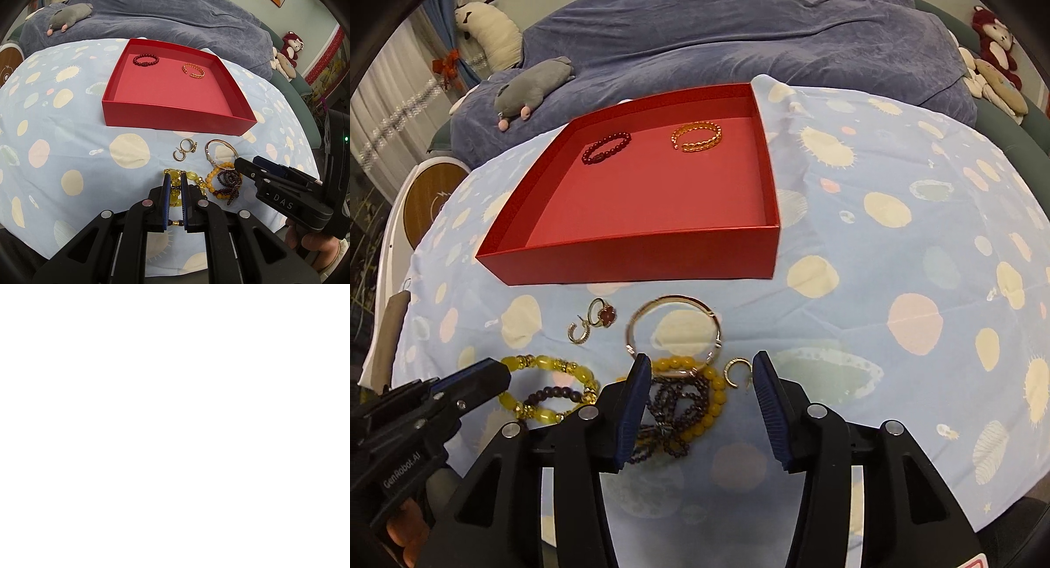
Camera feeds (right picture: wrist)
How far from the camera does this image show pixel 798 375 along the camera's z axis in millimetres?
140

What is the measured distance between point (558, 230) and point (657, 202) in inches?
4.07

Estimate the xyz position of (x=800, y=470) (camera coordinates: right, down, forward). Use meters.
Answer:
(0.029, 0.052, 0.063)

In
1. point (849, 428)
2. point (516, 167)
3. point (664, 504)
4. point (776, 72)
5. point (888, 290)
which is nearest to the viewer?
point (849, 428)

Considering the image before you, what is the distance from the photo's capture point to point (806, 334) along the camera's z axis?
0.15 m

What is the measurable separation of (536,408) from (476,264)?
0.22 metres

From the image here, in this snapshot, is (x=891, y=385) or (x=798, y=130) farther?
(x=798, y=130)

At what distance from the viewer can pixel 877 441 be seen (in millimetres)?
62

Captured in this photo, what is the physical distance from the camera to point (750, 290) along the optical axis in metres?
0.17

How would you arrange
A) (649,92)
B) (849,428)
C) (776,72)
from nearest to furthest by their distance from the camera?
(849,428)
(776,72)
(649,92)

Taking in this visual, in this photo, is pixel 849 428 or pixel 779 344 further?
pixel 779 344

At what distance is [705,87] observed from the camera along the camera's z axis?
249mm

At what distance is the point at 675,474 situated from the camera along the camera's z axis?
12.4 cm

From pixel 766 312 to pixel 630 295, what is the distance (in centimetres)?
9.2

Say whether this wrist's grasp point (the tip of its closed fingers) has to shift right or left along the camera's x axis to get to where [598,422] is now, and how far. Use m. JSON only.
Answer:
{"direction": "left", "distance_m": 0.033}

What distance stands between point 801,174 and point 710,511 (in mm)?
253

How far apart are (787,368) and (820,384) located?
0.071 ft

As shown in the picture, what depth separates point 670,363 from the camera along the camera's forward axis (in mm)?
156

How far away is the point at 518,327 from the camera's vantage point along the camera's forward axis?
19.0cm

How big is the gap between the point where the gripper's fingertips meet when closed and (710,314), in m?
0.04

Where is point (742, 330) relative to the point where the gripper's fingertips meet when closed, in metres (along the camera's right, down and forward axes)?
(0.023, -0.015, 0.029)

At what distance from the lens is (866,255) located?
167 mm

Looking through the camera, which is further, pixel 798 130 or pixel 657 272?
pixel 798 130

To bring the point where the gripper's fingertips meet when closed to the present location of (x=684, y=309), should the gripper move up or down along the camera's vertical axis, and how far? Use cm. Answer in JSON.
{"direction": "up", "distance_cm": 2.7}

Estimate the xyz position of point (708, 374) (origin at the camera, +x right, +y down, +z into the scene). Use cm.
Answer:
(0.4, 4.5, 14.9)

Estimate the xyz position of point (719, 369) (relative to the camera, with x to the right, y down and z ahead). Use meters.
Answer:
(0.010, 0.043, 0.150)

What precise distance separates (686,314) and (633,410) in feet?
0.29
